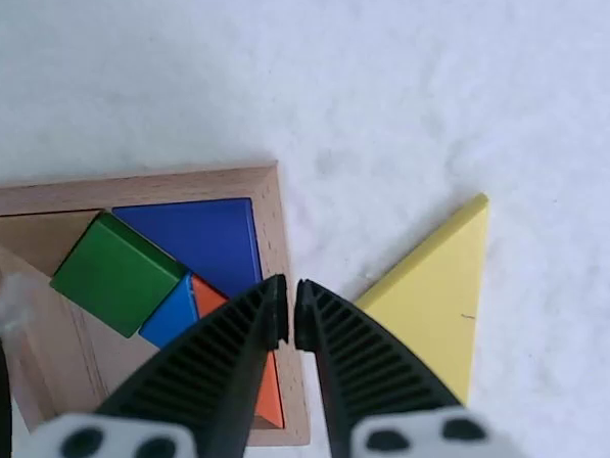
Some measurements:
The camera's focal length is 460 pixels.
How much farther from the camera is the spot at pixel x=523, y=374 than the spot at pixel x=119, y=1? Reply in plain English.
Along the depth axis, the spot at pixel x=523, y=374 lies beyond the spot at pixel x=119, y=1 by 45 mm.
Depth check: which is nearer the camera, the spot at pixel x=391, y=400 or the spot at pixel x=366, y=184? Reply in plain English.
Of the spot at pixel x=391, y=400 and the spot at pixel x=366, y=184, the lower depth value goes to the spot at pixel x=391, y=400.
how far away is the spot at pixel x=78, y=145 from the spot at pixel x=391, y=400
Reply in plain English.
The 3D distance between the spot at pixel x=391, y=400 and the spot at pixel x=78, y=145 comes to 136 mm.
